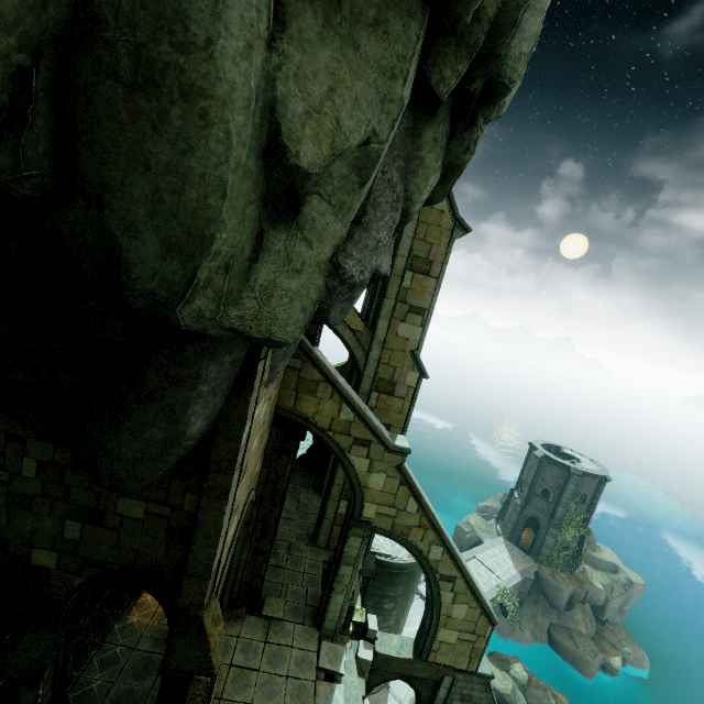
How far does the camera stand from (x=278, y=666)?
11133 millimetres

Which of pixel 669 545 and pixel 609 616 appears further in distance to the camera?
pixel 669 545

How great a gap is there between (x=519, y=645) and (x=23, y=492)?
3829 centimetres

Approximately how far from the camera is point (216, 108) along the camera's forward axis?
3.70 meters

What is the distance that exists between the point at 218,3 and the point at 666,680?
67.2 metres

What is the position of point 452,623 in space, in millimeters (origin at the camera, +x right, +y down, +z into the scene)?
(3626, 9767, 12680)

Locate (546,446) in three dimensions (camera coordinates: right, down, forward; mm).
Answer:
(21063, 10203, 38188)

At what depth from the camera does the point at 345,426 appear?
1126 cm

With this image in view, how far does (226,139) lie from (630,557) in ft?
301

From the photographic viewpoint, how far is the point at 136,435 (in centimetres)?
601

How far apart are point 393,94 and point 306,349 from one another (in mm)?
6892

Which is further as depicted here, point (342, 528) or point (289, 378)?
point (342, 528)

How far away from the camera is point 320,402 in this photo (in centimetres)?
1109

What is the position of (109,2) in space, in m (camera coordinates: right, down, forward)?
(-2.24, -3.22, 3.25)

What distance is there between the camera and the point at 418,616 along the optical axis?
2411 centimetres

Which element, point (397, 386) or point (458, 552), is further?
point (397, 386)

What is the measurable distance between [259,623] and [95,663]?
4693 millimetres

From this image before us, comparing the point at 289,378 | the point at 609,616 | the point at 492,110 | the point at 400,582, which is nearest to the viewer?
the point at 492,110

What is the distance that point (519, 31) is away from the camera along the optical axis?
259 inches

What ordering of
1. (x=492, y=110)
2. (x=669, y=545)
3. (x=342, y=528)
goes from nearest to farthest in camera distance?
(x=492, y=110), (x=342, y=528), (x=669, y=545)

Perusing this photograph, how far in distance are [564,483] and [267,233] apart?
37482 mm

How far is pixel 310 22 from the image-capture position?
420 centimetres

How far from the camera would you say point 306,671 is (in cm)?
1118
